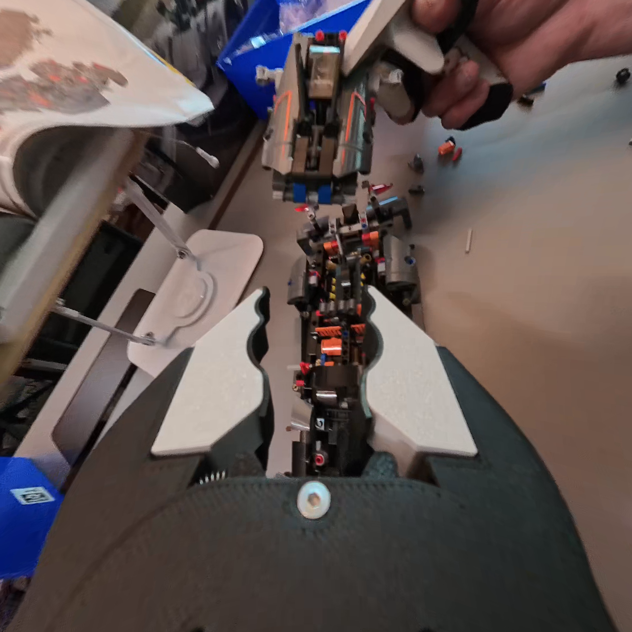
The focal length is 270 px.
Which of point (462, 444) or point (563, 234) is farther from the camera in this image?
point (563, 234)

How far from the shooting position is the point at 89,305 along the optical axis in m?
0.950

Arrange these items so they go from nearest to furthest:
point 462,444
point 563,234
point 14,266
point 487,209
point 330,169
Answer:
1. point 462,444
2. point 330,169
3. point 14,266
4. point 563,234
5. point 487,209

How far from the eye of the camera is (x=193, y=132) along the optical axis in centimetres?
40.8

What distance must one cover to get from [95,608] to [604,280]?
290mm

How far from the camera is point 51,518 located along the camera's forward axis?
0.283 metres

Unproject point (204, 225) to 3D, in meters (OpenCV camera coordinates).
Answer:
(-0.184, -0.148, 0.437)

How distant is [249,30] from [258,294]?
22.16 inches

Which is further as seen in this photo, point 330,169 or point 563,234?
point 563,234

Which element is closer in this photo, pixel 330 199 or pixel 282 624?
pixel 282 624

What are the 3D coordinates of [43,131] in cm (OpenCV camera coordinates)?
(-17.8, -12.1, 17.3)

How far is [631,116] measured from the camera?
222 mm

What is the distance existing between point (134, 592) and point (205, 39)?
0.591 meters

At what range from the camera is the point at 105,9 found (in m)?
0.306

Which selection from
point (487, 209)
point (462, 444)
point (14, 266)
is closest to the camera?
point (462, 444)

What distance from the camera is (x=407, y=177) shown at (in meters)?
0.298

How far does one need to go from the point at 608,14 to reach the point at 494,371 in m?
0.251

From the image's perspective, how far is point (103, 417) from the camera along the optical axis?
1.193 feet

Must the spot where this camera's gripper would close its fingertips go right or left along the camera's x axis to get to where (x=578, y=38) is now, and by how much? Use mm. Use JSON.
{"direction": "right", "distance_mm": 184}

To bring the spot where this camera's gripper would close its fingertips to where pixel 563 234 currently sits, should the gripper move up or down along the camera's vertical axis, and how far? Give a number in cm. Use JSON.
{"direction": "up", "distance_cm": 5.0}

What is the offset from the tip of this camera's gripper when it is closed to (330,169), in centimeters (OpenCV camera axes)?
(0.9, -7.2, 0.6)

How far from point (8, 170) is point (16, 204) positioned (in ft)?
0.091

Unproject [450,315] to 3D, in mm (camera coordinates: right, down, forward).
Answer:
(114, 0, 225)

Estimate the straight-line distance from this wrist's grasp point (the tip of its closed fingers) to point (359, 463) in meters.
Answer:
0.123

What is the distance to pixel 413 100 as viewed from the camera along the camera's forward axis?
225mm

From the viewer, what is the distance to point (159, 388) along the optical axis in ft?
0.250

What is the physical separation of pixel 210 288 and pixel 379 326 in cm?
30.8
